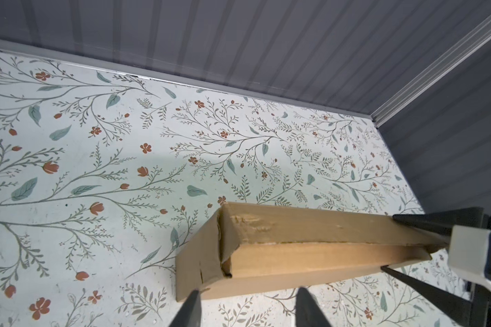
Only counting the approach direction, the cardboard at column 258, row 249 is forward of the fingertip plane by 0.073 metres.
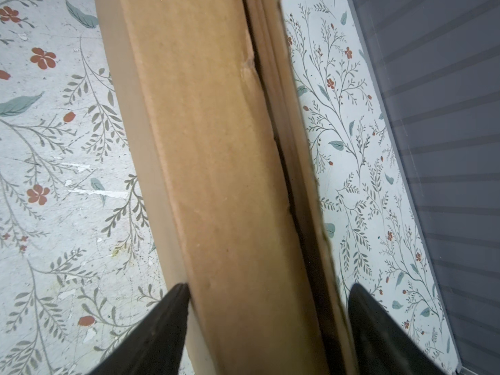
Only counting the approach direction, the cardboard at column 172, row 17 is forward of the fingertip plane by 0.038 metres.
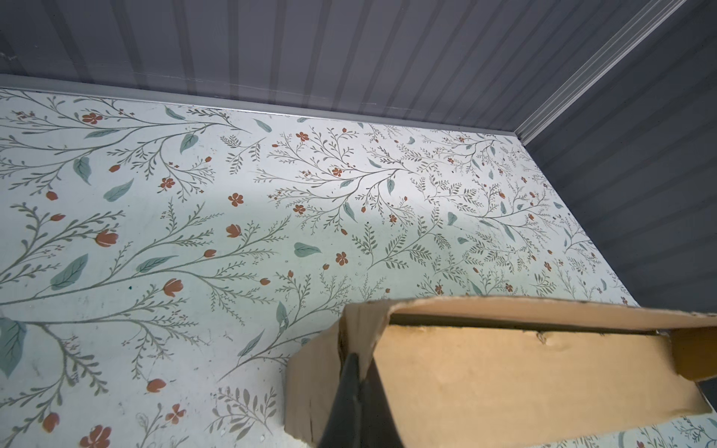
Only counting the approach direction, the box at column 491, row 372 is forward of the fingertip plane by 0.018 metres.
